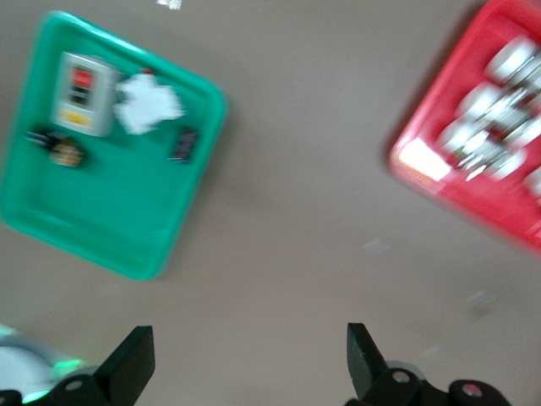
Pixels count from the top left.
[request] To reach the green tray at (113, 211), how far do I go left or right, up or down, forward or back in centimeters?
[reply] 24.9 cm left, then 2.3 cm up, then 36.7 cm forward
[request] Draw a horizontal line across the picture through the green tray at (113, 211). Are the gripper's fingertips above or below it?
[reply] below
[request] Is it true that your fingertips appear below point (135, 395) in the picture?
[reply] no
